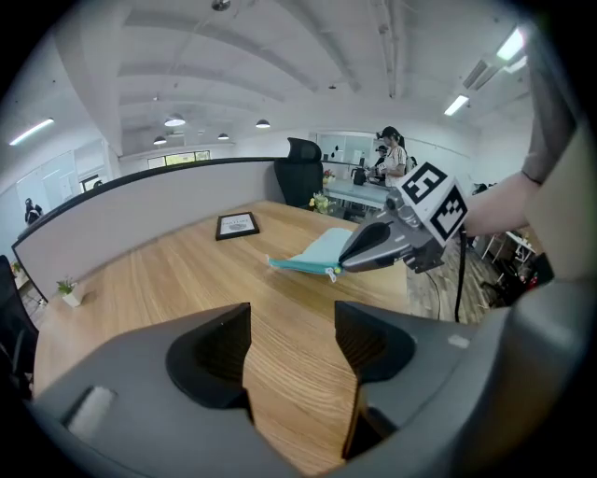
Query: Am I right that the spot at pixel (322,346) is closer to the camera than the spot at pixel (363,273), or not? Return a boolean.
Result: True
Query: Am I right that the spot at pixel (205,249) is closer to the camera than the spot at pixel (387,282), or not? Return a boolean.
Result: False
Query: Am I right that the spot at pixel (381,203) is closer to the camera than the spot at pixel (383,189), or not? Return a boolean.
Result: True
Query: What's the z-distance of the spot at pixel (315,340) from the camera? Tell me briefly.
Result: Looks like 19.6 cm.
